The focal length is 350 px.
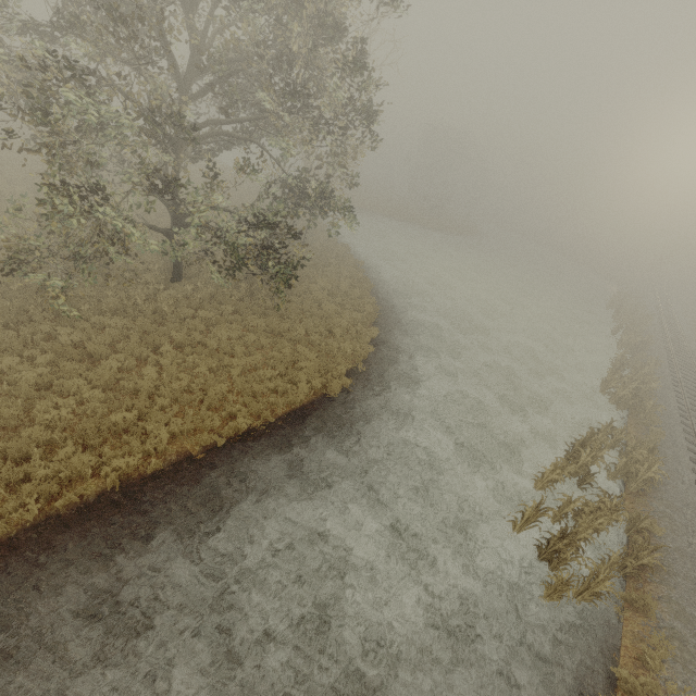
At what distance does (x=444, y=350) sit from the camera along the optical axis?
1970 cm

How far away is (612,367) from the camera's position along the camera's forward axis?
81.5ft

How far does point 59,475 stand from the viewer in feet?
26.4

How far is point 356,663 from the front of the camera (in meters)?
7.19

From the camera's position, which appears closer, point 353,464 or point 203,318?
point 353,464

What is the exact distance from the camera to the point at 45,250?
11008 mm

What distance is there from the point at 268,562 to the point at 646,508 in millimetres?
13934

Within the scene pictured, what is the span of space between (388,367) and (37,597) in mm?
13200

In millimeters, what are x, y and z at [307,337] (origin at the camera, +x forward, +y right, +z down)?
(16281, -1908, -483)

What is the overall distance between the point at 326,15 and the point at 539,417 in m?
18.1

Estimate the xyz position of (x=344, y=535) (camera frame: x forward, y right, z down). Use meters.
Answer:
(9.33, -0.10, 5.03)

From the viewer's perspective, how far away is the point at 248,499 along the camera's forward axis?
9289 millimetres

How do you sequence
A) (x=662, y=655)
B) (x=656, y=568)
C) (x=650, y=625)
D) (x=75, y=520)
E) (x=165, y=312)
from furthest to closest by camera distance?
(x=165, y=312), (x=656, y=568), (x=650, y=625), (x=662, y=655), (x=75, y=520)

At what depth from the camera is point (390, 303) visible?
22.7 metres

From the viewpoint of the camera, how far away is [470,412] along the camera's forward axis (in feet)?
51.2

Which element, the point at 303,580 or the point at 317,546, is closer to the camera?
the point at 303,580

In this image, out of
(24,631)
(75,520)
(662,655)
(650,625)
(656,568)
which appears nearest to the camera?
(24,631)

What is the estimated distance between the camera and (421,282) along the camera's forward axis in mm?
28609

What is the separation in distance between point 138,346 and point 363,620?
1090 centimetres

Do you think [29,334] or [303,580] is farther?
[29,334]

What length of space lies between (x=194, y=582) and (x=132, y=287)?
38.4 ft

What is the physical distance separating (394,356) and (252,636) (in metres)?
12.5
